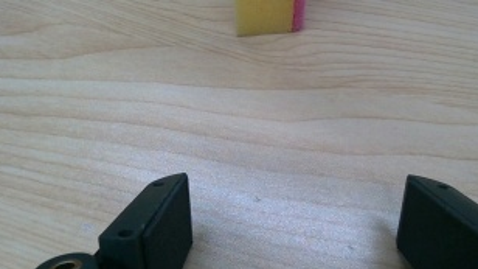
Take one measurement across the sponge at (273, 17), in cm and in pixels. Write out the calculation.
Actual size ≈ 2.9 cm
Edge pixels: (236, 17), (303, 17)
Size in the image = 303 − 236 = 67 px
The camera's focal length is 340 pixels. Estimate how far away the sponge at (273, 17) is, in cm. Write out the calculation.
Depth = focal length × actual size / size in the image = 340 × 2.9 / 67 = 14.7 cm
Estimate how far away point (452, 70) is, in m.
0.143
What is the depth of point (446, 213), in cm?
7.4
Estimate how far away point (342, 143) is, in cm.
12.5
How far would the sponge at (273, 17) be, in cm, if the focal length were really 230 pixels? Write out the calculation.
Depth = focal length × actual size / size in the image = 230 × 2.9 / 67 = 10.0 cm
